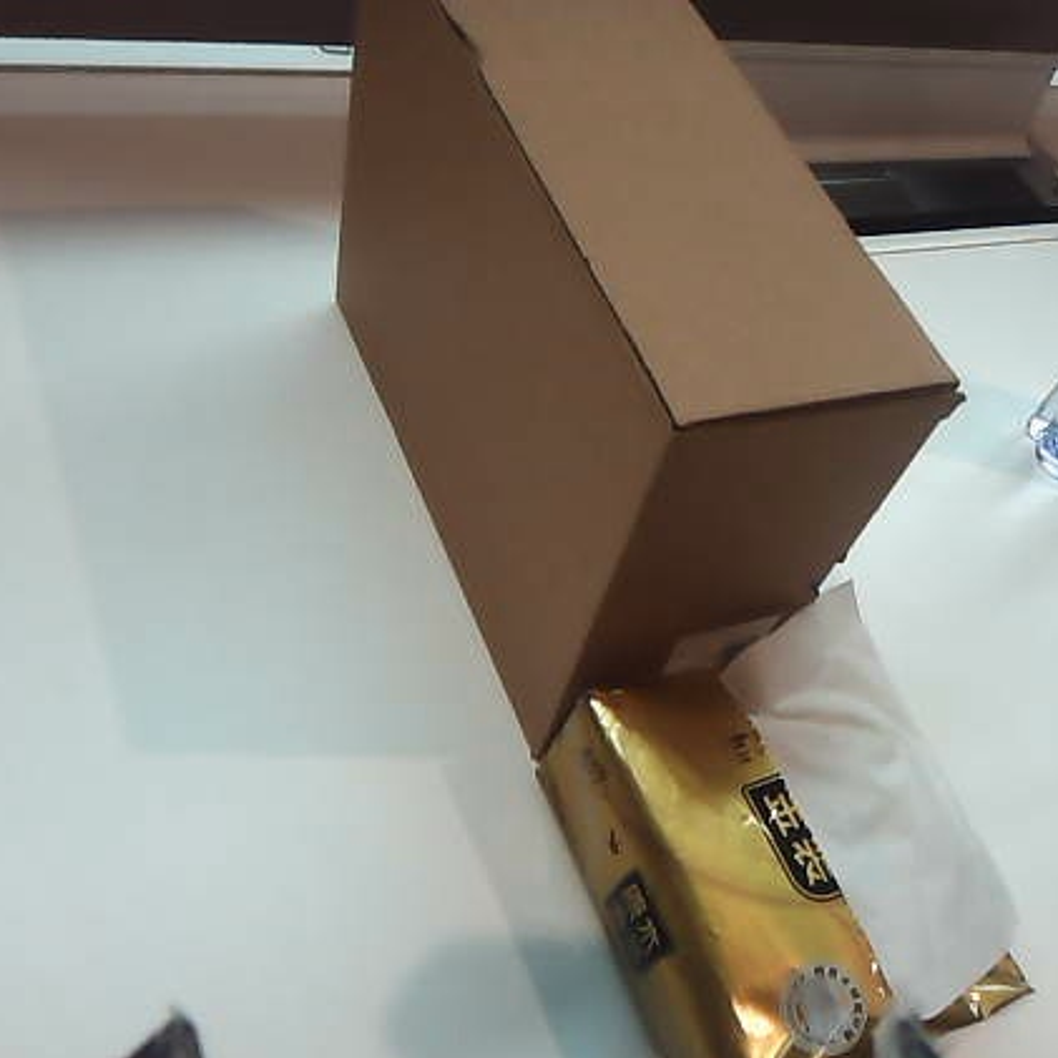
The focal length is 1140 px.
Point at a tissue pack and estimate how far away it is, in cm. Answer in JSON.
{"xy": [747, 961], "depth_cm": 32.1}
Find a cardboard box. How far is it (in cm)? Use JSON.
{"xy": [659, 388], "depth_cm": 27.1}
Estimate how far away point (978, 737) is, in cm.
47.1
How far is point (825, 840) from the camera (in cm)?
34.3
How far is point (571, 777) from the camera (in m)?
0.37
